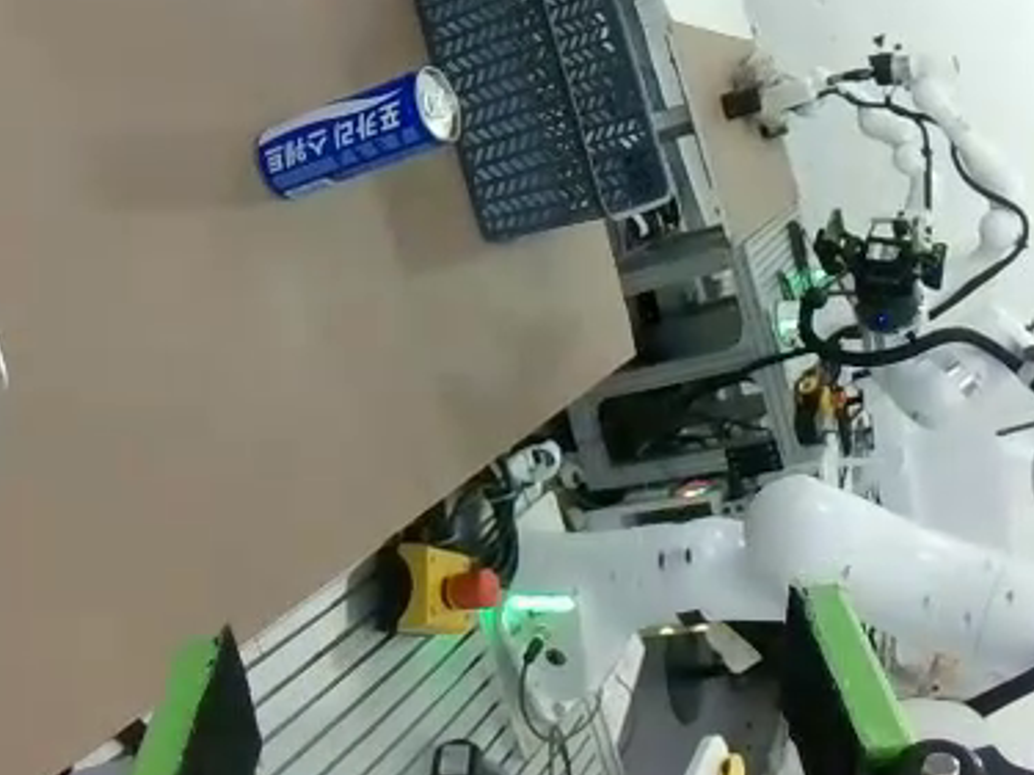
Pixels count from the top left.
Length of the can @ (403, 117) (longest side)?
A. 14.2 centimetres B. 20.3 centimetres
A.

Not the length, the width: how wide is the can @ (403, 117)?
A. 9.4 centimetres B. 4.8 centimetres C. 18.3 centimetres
B.

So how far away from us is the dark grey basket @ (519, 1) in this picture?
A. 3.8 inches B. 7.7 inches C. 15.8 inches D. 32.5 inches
D.

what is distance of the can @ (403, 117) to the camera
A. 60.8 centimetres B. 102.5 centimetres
A.

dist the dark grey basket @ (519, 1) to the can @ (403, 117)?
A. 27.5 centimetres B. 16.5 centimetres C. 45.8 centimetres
A.

